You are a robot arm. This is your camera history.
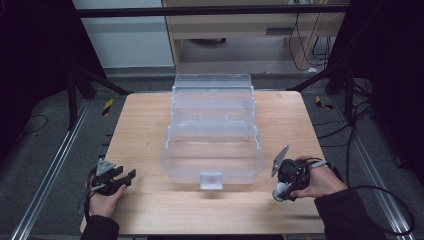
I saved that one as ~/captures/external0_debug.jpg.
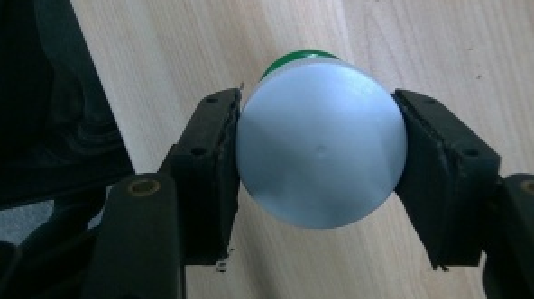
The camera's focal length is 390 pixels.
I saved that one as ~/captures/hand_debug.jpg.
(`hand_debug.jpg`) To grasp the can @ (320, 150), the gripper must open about 1.5 inches.
